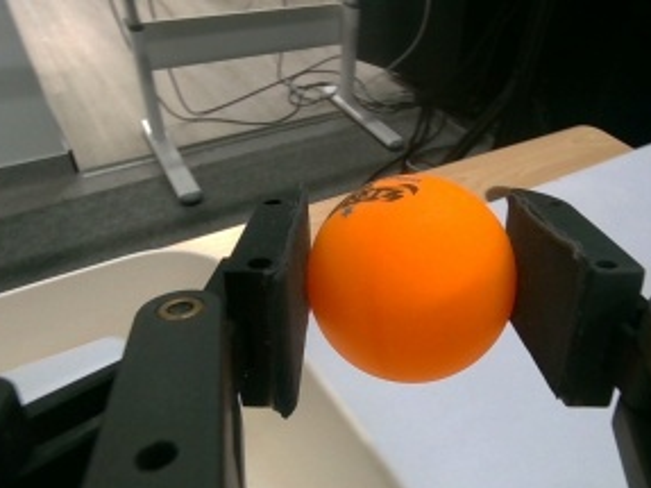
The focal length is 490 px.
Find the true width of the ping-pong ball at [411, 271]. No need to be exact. The ping-pong ball at [411, 271]: about 2 in.
